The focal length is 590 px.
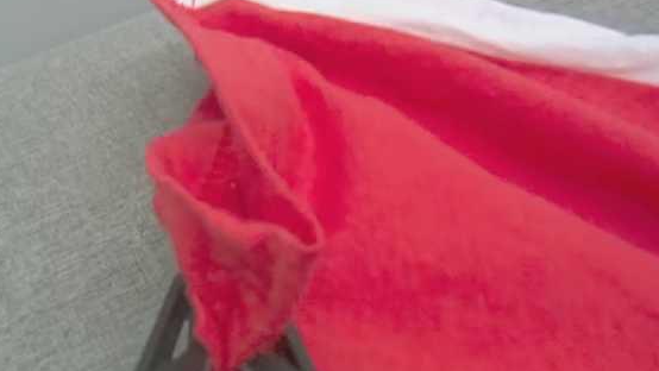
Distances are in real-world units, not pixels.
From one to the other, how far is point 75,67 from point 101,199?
66 mm

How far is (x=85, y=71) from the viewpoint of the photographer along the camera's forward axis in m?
0.20

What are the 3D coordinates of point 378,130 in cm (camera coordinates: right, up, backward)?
(1.3, 1.5, -16.6)

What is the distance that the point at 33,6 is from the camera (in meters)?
0.39

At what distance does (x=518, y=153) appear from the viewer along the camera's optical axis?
181mm

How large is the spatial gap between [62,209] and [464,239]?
0.351ft

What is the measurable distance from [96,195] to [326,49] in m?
0.08

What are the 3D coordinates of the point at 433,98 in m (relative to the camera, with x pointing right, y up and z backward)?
(0.030, 0.026, -0.184)

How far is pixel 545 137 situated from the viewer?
0.17 metres

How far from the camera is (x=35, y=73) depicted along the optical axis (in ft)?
0.65

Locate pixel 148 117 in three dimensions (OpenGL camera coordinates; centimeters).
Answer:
(-5.7, 2.2, -18.0)

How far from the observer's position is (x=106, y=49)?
0.20 meters

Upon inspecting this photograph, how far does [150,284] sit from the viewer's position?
0.460 feet

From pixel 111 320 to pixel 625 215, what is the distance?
140mm

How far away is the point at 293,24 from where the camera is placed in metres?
0.18

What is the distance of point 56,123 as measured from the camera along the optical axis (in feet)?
0.58
